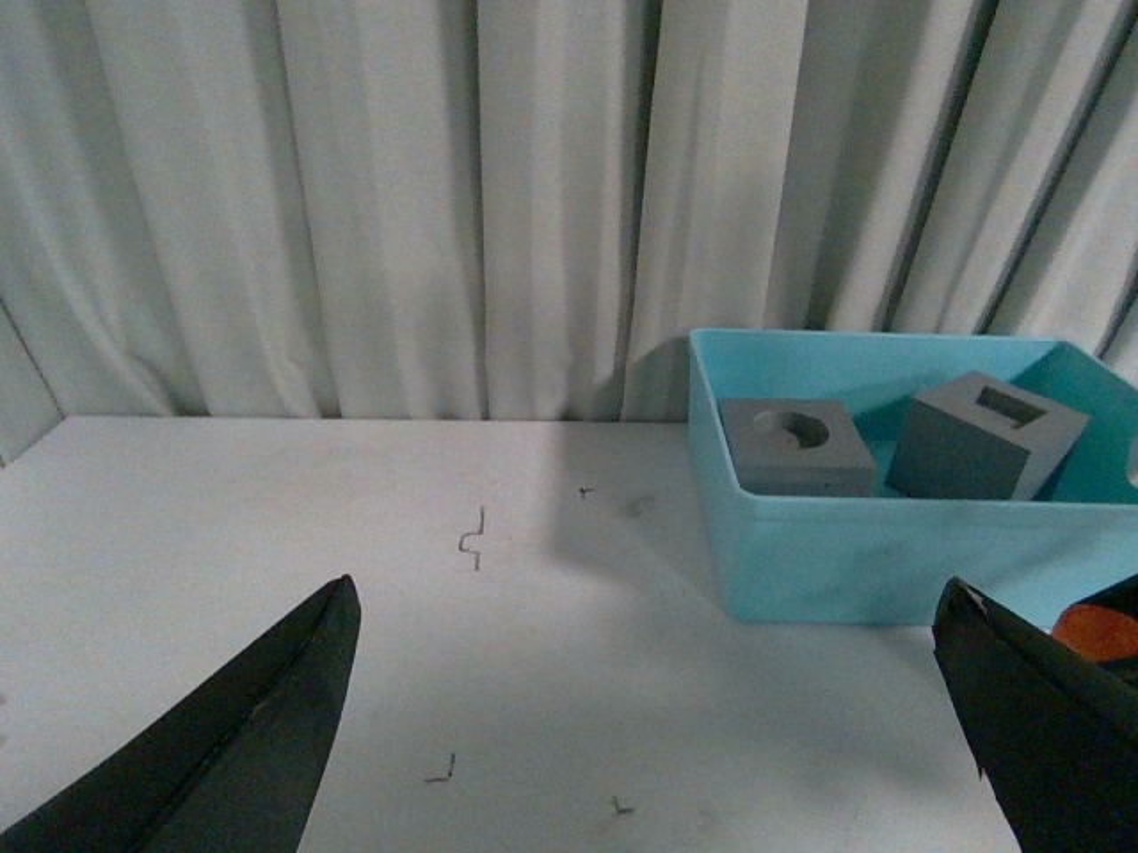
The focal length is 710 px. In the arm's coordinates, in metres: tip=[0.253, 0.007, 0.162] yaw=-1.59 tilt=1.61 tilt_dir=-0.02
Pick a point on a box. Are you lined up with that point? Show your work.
Box: pixel (852, 562)
Going straight down, the gripper lands: below the image
Offset right in the image ≈ 0.163 m
Offset up in the image ≈ 0.249 m
Image right, in the arm's axes = (cos(yaw), sin(yaw)) = (cos(-1.59), sin(-1.59)) = (-0.019, -1.000)
Image up, in the arm's axes = (-sin(yaw), cos(yaw)) = (1.000, -0.019)
Move = offset right × image right + offset up × image up = 0.163 × (-0.019, -1.000) + 0.249 × (1.000, -0.019) = (0.246, -0.168) m
Goal = tip + move = (0.253, 0.007) + (0.246, -0.168) = (0.499, -0.161) m
Distance to move = √(0.246² + (-0.168)²) = 0.298 m
Lined up (within 0.02 m)? 0.298 ≥ 0.02, so no
